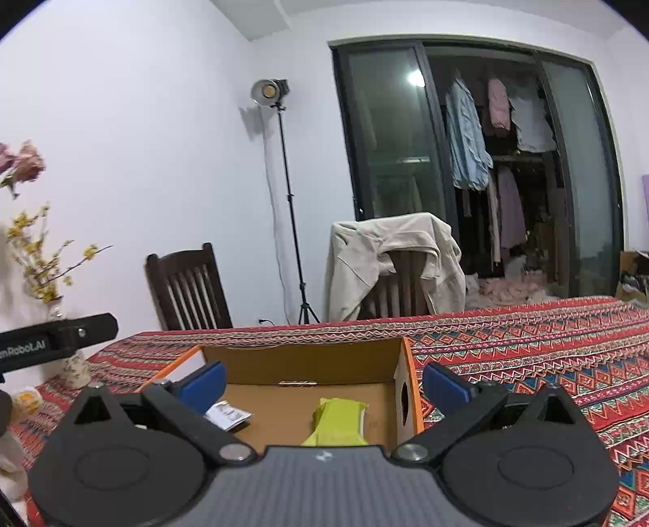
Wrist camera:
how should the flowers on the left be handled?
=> gently, by the stems
Is distance camera to pixel (452, 327) smaller than 1 meter? (yes/no)
=> yes
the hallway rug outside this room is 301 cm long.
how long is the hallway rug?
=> the hallway rug is 301 cm long.
What's the length of the vector from the jacket seen at (385, 261) to pixel (296, 215)?
=> My estimate is 0.88 meters.
which of the jacket seen at (385, 261) and pixel (325, 180) does the camera see from farther away
=> Pixel (325, 180) is the more distant one.
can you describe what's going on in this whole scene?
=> a gripper is over a table covered with a patterned red cloth, facing an open cardboard box with a yellow-green packet and a small white packet inside. behind the table are two dark wooden chairs, one with a pale garment draped over it, and a lamp on a tripod stand. at the back there's a wardrobe with sliding glass doors and clothes hanging inside.
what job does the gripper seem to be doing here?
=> packing or unpacking a box
